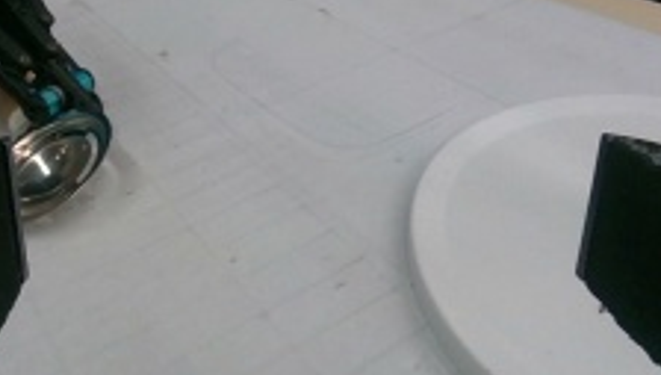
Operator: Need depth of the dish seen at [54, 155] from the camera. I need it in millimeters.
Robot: 282 millimeters, roughly.
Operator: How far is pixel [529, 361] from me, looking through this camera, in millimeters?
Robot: Pixel [529, 361] sits about 214 millimeters away.
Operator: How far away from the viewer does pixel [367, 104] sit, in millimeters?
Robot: The depth is 351 millimeters.
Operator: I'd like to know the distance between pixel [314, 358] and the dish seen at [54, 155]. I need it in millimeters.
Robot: Roughly 152 millimeters in a straight line.
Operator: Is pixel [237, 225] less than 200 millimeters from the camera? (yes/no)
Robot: no
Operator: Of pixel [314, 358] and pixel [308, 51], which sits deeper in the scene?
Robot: That's pixel [308, 51].
